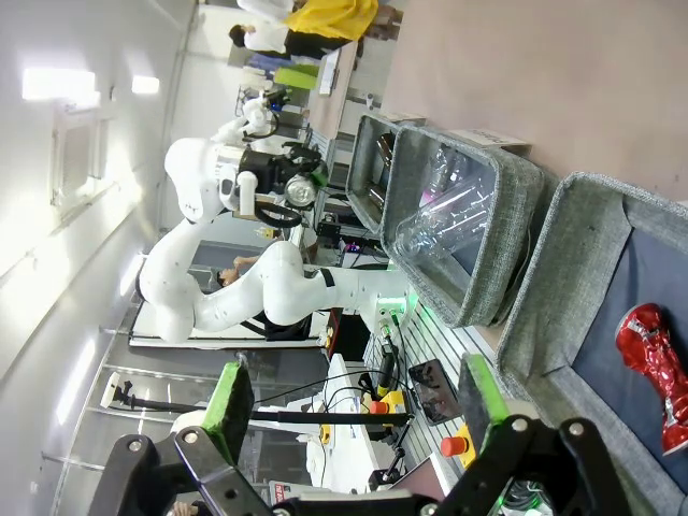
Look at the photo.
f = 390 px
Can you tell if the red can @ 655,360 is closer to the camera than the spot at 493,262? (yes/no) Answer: Yes
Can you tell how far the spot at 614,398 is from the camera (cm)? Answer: About 29.5 centimetres
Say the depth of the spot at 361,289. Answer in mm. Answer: About 1038 millimetres
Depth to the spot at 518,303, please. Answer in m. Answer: About 0.350 metres
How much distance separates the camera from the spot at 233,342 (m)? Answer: About 3.960 metres
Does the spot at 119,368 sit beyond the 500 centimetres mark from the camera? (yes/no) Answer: No
